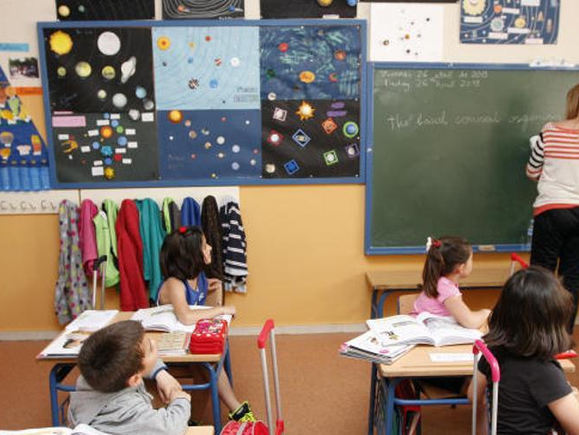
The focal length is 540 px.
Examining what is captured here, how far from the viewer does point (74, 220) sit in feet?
12.8

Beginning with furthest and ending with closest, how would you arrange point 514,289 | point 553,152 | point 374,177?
point 374,177 > point 553,152 > point 514,289

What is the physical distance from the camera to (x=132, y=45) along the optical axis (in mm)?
3758

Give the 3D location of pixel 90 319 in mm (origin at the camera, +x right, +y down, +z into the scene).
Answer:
(-980, 503, 2720)

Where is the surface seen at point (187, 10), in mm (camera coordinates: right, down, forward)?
(-693, -1409, 3719)

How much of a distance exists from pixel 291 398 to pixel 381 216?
4.90ft

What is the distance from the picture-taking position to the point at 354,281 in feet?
13.6

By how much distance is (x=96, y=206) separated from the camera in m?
3.95

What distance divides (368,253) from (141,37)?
2.22 meters

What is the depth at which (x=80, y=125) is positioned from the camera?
3.87 meters

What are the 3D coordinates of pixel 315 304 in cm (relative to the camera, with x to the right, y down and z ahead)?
(20, 67, 419)

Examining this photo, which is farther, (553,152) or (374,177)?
(374,177)

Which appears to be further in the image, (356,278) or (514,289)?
(356,278)

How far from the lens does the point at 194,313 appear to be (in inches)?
106

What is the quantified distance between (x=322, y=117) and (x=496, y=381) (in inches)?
102

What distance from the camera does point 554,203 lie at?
3.42m

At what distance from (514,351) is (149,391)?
146 cm

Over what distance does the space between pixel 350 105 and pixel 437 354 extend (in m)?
2.17

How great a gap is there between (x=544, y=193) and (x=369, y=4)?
1737 mm

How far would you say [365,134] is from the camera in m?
3.90

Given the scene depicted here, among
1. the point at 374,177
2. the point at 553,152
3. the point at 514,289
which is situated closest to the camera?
the point at 514,289

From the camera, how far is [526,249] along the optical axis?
161 inches

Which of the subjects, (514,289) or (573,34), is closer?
(514,289)
